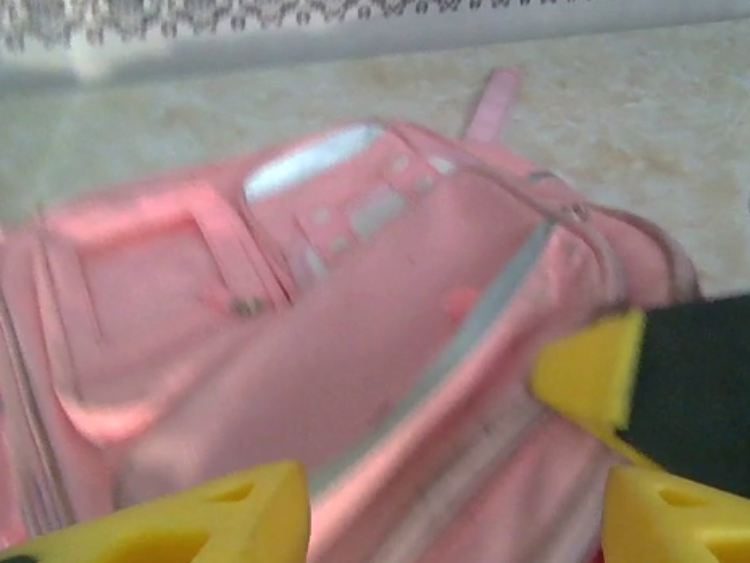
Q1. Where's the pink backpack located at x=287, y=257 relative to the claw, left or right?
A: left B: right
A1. A

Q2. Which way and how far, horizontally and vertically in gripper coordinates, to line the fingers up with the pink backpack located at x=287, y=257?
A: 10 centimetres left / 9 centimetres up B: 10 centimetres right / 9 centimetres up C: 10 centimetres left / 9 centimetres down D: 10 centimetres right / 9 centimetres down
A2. C

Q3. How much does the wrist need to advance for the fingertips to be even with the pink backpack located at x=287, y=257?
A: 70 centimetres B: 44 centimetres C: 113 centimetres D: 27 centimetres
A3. D

